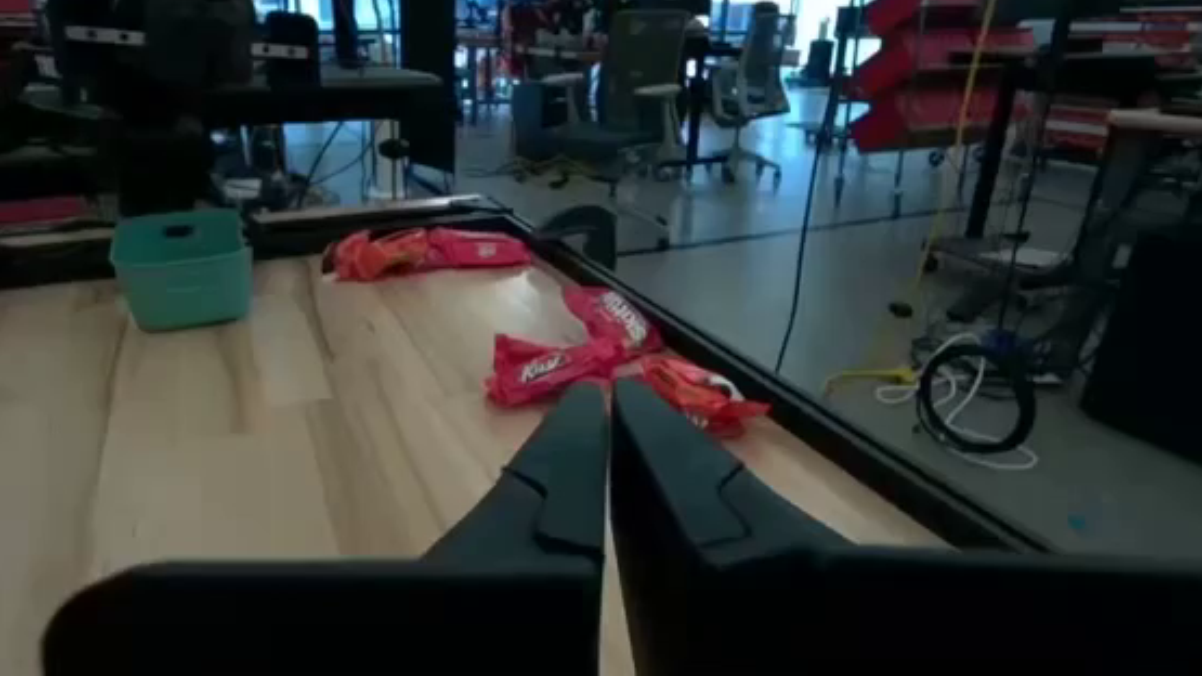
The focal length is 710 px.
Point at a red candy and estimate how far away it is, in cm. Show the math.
Location: (536, 369)
Opposite edges: (495, 369), (603, 376)
Size in the image = √((603 − 495)² + (376 − 369)²) = 108 px
Real size ≈ 7.3 cm
Depth = focal length × real size ÷ size in the image = 710 × 7.3 ÷ 108 = 48.0 cm
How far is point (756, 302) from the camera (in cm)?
280.8
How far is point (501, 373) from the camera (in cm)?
46.3
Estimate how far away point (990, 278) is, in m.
2.820
